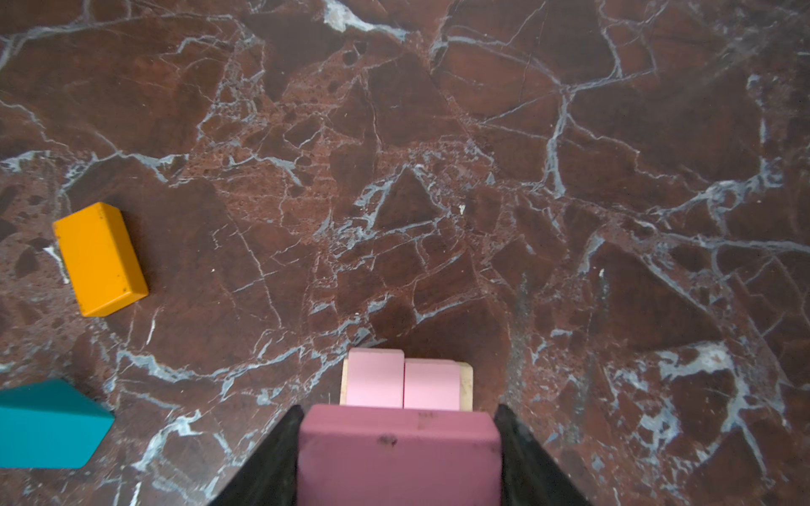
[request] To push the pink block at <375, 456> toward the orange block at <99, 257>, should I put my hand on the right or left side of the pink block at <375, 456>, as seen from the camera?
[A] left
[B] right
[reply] [B] right
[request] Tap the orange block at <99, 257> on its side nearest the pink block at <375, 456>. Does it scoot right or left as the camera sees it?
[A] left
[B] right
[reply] [A] left
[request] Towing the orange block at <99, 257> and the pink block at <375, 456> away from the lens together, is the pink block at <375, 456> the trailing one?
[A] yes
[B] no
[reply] [A] yes
